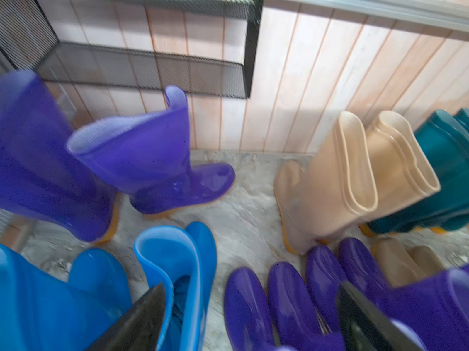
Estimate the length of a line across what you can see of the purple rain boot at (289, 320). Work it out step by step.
Actual size ~ 8.0 cm
Opposite edges: (277, 329), (313, 304)
Size in pixels = sqrt((313 - 277)**2 + (329 - 304)**2) = 44 px
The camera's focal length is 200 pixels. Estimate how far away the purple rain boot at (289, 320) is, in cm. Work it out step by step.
Distance = focal length * actual size / size in pixels = 200 * 8.0 / 44 = 36.4 cm
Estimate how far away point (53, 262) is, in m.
0.378
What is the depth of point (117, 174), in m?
0.275
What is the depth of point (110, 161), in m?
0.249
